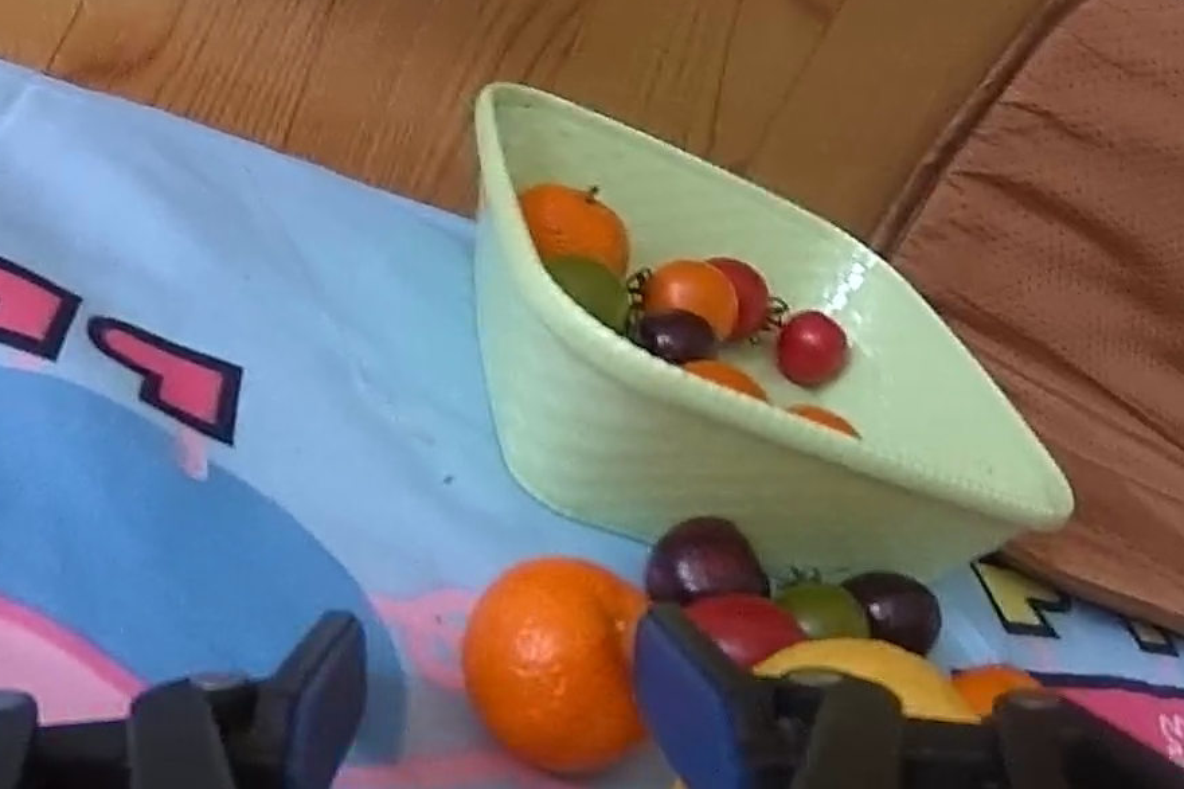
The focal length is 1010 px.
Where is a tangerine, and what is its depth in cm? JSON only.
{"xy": [550, 639], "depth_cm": 16.0}
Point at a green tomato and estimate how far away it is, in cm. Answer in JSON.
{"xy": [804, 596], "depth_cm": 20.9}
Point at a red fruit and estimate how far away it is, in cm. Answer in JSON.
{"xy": [811, 342], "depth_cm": 33.9}
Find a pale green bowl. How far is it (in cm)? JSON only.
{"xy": [632, 444], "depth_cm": 20.8}
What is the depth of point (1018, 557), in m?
0.30
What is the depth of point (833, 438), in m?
0.20
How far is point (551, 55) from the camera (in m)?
0.36
